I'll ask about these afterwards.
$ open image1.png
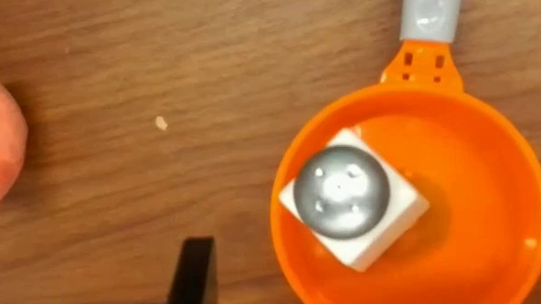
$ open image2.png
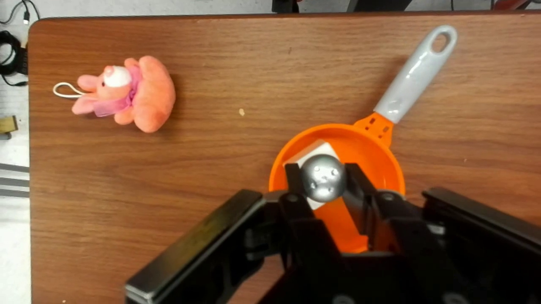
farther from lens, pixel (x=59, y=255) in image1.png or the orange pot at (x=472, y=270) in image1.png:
pixel (x=59, y=255) in image1.png
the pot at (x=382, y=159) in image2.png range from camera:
22cm
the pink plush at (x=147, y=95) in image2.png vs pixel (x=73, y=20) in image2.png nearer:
the pink plush at (x=147, y=95) in image2.png
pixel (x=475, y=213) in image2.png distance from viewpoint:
11cm
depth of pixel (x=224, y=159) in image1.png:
26cm
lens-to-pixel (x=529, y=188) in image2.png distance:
22cm
